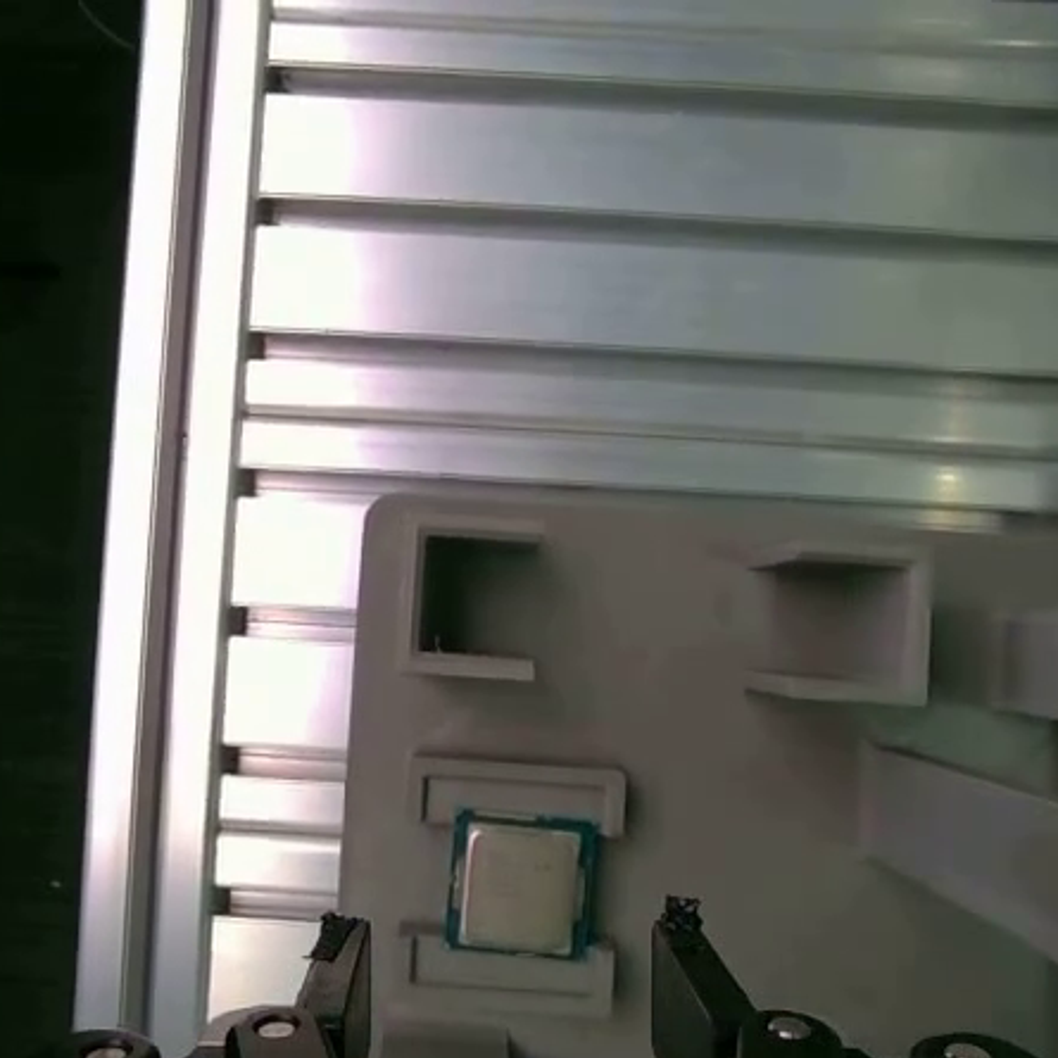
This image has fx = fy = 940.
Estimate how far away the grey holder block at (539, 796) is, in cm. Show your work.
Real span ~ 5.7 cm
Edges: (409, 789), (625, 802)
Span in the image = sqrt((625 - 409)**2 + (802 - 789)**2) = 216 px
Depth = focal length * real span / span in the image = 940 * 5.7 / 216 = 24.8 cm
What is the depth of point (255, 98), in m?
0.28
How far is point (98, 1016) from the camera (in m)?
0.27
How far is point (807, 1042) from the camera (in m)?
0.10
